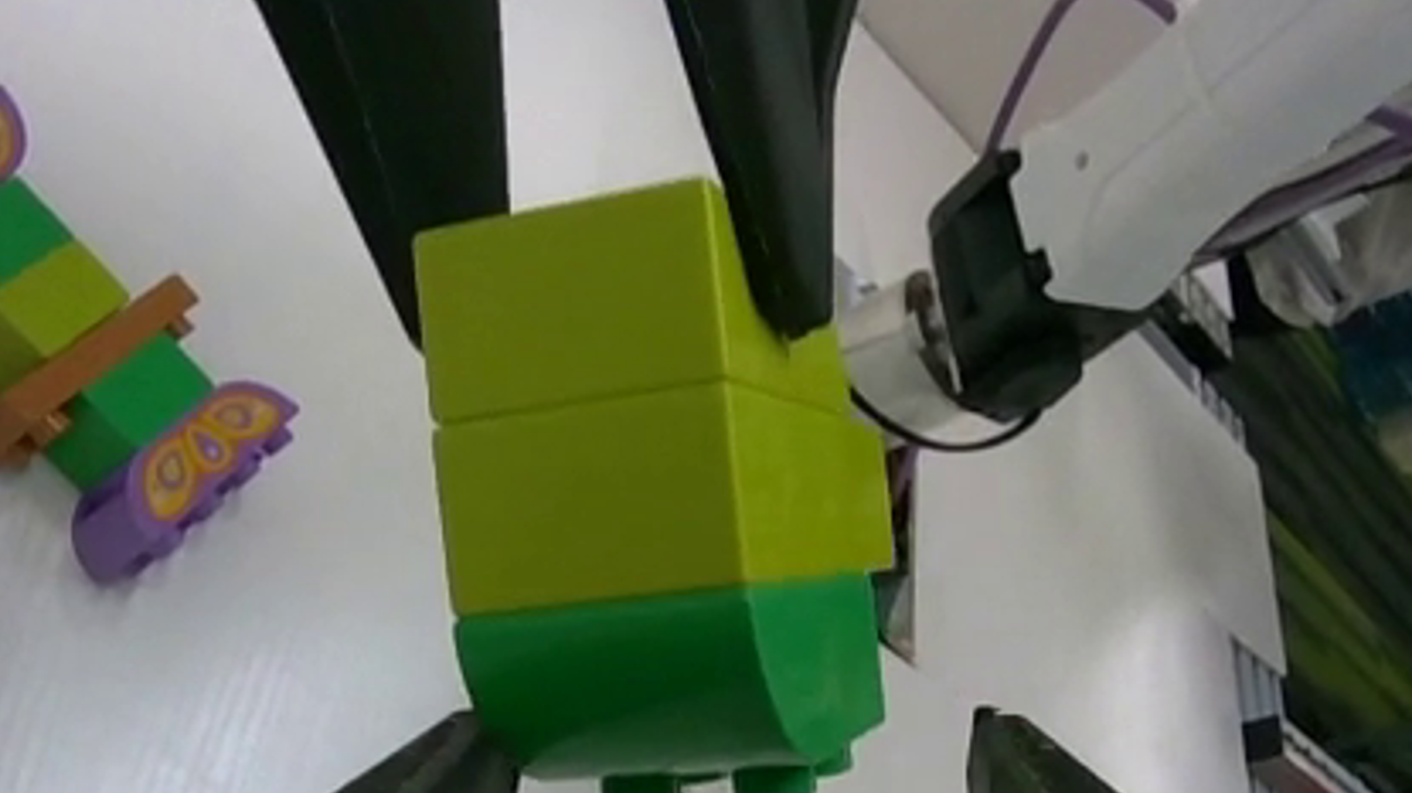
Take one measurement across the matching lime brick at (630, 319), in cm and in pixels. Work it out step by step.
Actual span ≈ 1.9 cm
Opposite edges: (626, 194), (633, 391)
Apparent span = sqrt((633 - 626)^2 + (391 - 194)^2) = 197 px
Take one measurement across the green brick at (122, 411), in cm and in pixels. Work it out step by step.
Actual span ≈ 4.3 cm
Opposite edges: (57, 465), (189, 358)
Apparent span = sqrt((189 - 57)^2 + (465 - 358)^2) = 170 px
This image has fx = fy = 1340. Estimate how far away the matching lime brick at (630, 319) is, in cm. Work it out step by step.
Distance from the camera = focal length * actual span / apparent span = 1340 * 1.9 / 197 = 12.9 cm
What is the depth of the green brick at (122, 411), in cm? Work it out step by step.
Distance from the camera = focal length * actual span / apparent span = 1340 * 4.3 / 170 = 33.9 cm
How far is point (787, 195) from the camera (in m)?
0.129
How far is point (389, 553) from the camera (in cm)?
41.7
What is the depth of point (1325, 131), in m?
0.413
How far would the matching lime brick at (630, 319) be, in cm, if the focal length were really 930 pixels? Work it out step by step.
Distance from the camera = focal length * actual span / apparent span = 930 * 1.9 / 197 = 9.0 cm
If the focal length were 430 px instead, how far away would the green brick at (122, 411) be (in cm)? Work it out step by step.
Distance from the camera = focal length * actual span / apparent span = 430 * 4.3 / 170 = 10.9 cm
